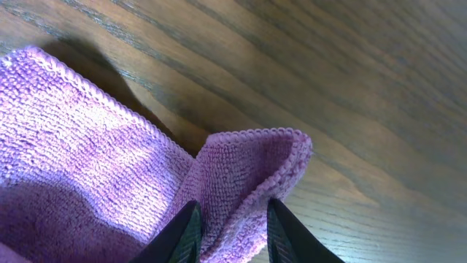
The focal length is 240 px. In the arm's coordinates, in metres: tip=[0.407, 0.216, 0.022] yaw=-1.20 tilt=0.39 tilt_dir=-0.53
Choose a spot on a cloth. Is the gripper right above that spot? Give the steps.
Cloth: pixel (99, 178)
Going straight down, the gripper lands at: (230, 217)
Gap right in the picture ≈ -0.052 m
Gap up in the picture ≈ 0.012 m
Picture right, in the arm's axes = (cos(yaw), sin(yaw)) = (cos(-1.20), sin(-1.20)) = (0.362, -0.932)
Picture up, in the arm's axes = (-sin(yaw), cos(yaw)) = (0.932, 0.362)
Move = gap right × picture right + gap up × picture up = -0.052 × (0.362, -0.932) + 0.012 × (0.932, 0.362) = (-0.008, 0.053) m
Goal = tip + move = (0.407, 0.216) + (-0.008, 0.053) = (0.399, 0.269) m
Distance to move = √((-0.008)² + 0.053²) = 0.054 m
Lined up (within 0.02 m)? 0.054 ≥ 0.02, so no
